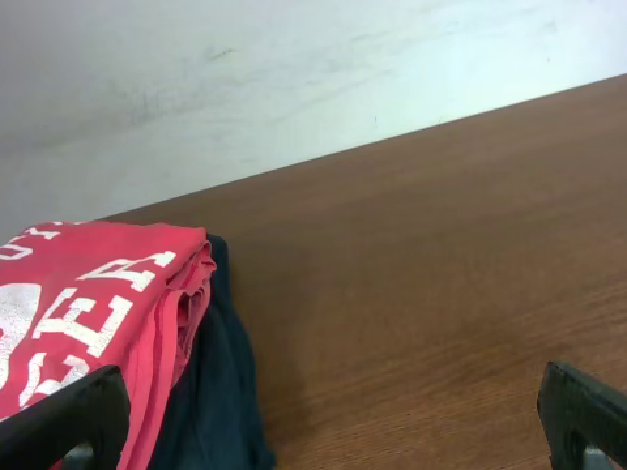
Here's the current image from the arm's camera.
less depth (the point at (498,445) vs the point at (251,178)): The point at (498,445)
the point at (158,274) to the point at (90,428) depth separation: 18cm
dist the point at (267,300) to the point at (90,428): 31cm
relative depth the point at (267,102) wrt the point at (267,300): 19cm
spatial distance the point at (498,445) to the point at (158,274): 22cm
the point at (463,71) to the point at (267,102) dist: 28cm
the point at (463,71) distance from lens: 59cm
